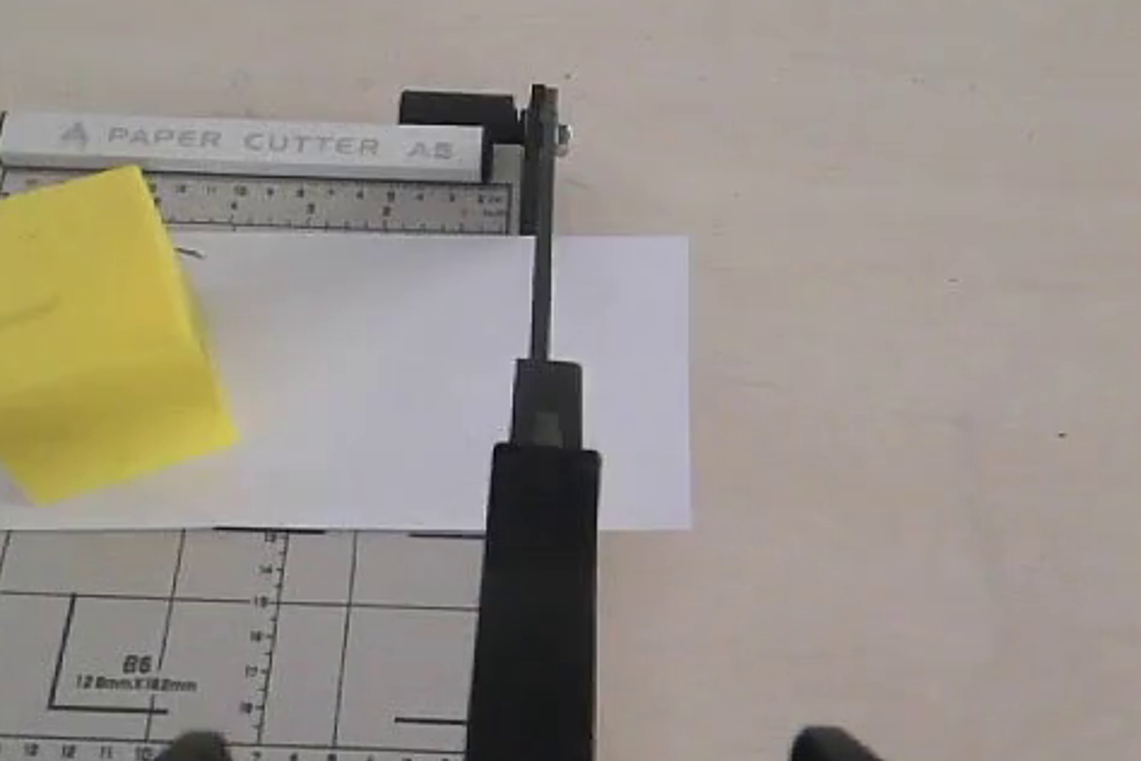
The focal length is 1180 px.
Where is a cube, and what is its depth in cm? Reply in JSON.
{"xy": [78, 360], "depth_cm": 30.4}
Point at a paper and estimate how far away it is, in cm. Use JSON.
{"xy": [367, 347], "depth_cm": 37.3}
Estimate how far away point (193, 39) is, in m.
0.484
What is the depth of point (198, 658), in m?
0.331
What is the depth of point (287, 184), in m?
0.403
